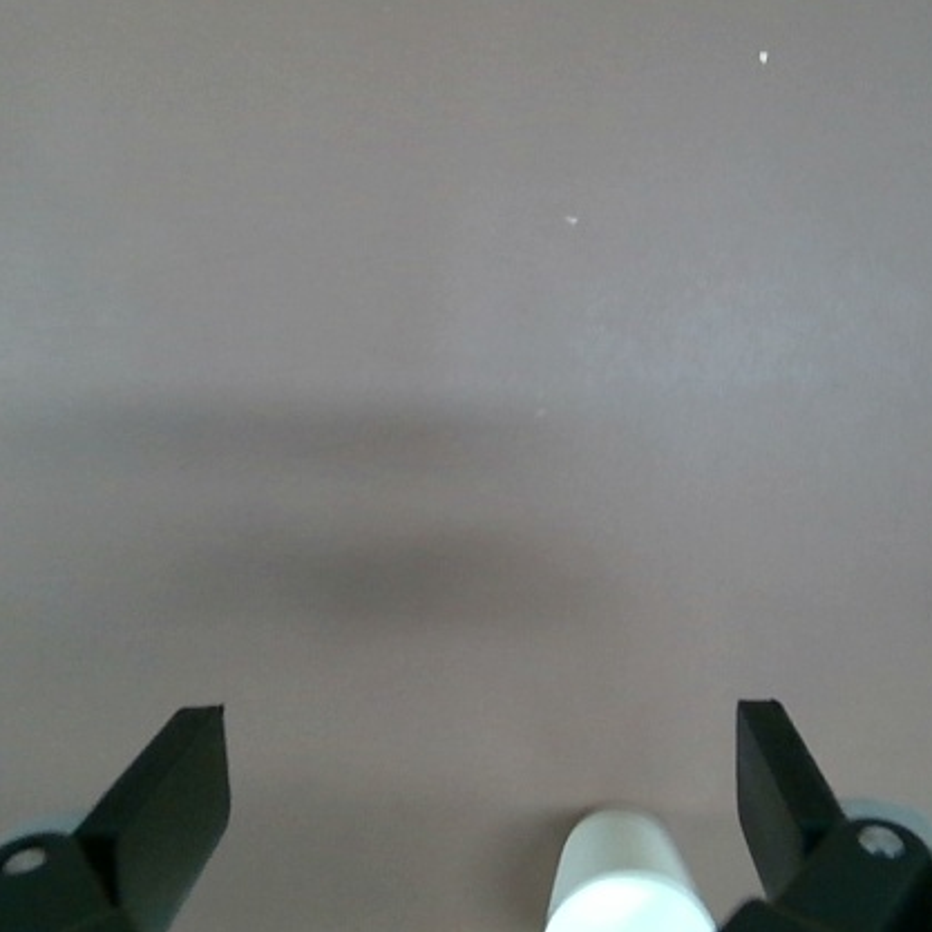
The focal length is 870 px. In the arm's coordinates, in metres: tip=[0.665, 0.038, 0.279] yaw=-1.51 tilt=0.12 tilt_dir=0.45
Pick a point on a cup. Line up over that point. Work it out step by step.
Cup: pixel (617, 881)
Going straight down, the gripper lands at: (537, 515)
Error right in the picture ≈ 0.035 m
Error up in the picture ≈ -0.147 m
Picture right, in the arm's axes = (cos(yaw), sin(yaw)) = (cos(-1.51), sin(-1.51)) = (0.061, -0.998)
Picture up, in the arm's axes = (-sin(yaw), cos(yaw)) = (0.998, 0.061)
Move = error right * picture right + error up * picture up = 0.035 * (0.061, -0.998) + (-0.147) * (0.998, 0.061) = (-0.145, -0.044) m
Target = tip + move = (0.665, 0.038) + (-0.145, -0.044) = (0.520, -0.006) m
Distance to move = sqrt((-0.145)^2 + (-0.044)^2) = 0.152 m
Already lined up (within 0.02 m)? 0.152 >= 0.02, so no
